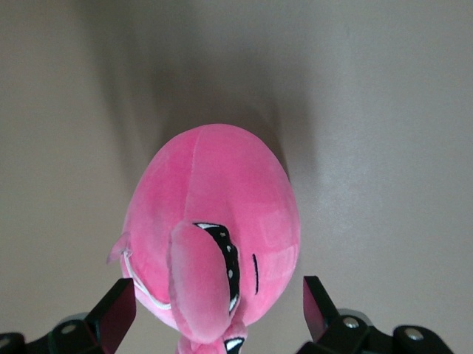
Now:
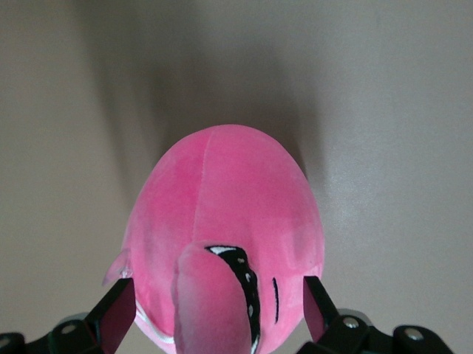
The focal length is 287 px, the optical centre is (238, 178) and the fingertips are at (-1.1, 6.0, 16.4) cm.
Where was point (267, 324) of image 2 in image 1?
[248, 293]
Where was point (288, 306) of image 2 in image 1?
[267, 279]
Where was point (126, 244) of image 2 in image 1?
[126, 228]
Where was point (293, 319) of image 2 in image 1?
[272, 292]
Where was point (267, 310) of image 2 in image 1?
[248, 281]
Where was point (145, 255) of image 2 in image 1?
[143, 237]
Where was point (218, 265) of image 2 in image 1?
[203, 236]
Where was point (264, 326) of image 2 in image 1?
[245, 294]
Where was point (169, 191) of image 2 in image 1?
[164, 181]
